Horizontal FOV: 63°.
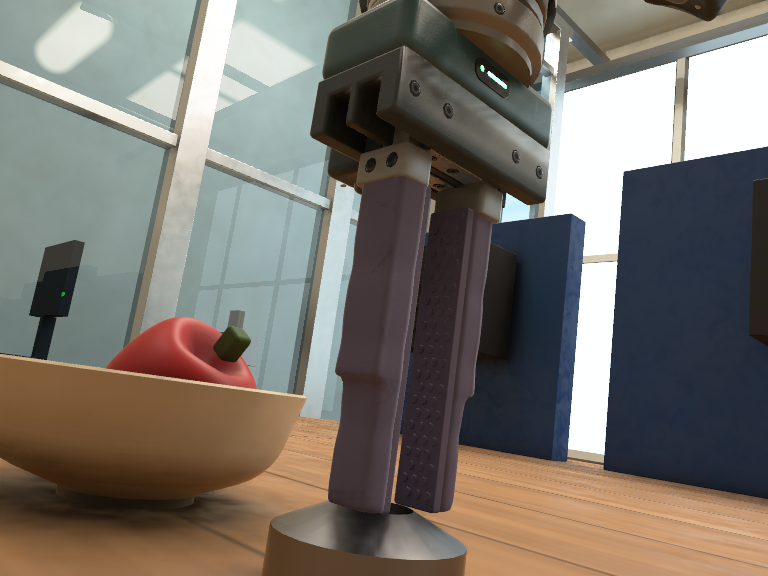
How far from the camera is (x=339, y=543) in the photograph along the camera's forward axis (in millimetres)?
166

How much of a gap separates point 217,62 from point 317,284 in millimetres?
856

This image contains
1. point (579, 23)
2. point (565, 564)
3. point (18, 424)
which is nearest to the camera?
point (18, 424)

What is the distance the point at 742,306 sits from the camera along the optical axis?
98.8cm

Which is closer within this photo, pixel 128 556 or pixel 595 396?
pixel 128 556

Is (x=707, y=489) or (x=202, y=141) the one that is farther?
(x=202, y=141)

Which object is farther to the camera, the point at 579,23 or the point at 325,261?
the point at 579,23

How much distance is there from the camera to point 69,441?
23.0 cm

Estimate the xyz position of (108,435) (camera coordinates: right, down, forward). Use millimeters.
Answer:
(-101, 54, 230)

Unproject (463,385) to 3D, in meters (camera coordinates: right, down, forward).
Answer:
(0.026, 0.032, 0.205)

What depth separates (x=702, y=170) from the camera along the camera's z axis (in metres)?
1.08

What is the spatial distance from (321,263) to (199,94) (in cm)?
74.2

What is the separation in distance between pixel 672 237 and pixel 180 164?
4.928 ft

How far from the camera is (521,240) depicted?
1.31 m

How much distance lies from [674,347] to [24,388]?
102.4 centimetres

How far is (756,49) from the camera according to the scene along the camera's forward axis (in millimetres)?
4506

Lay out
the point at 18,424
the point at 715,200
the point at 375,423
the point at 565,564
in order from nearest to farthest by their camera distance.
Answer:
the point at 375,423 → the point at 18,424 → the point at 565,564 → the point at 715,200

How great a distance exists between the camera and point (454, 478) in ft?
0.66

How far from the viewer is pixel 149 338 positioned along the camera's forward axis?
27.0 centimetres

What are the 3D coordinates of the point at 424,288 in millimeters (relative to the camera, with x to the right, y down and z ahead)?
(14, 0, 218)

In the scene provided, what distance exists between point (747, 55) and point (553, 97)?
6.326ft

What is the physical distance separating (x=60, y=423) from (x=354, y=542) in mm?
128

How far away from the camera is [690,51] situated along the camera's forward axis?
175.24 inches
